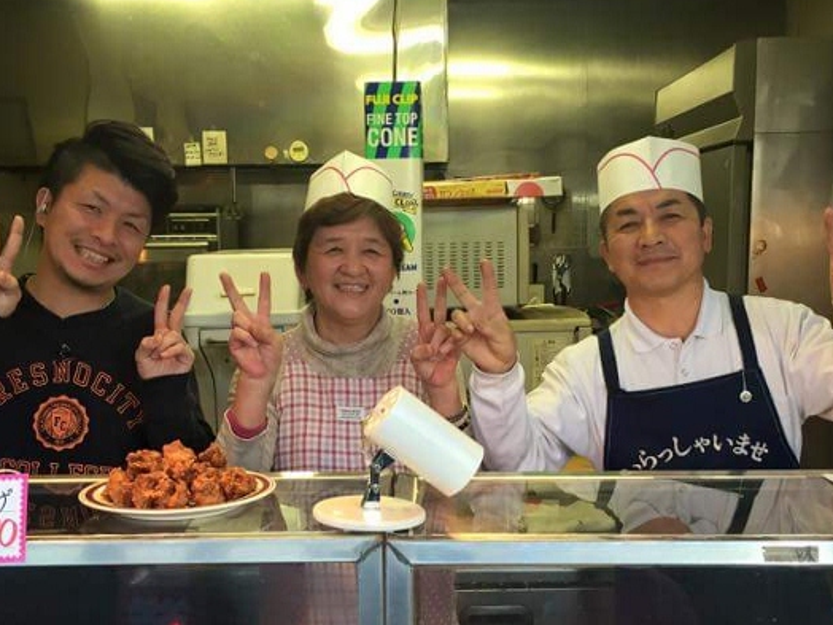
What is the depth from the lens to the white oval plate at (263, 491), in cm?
133.8
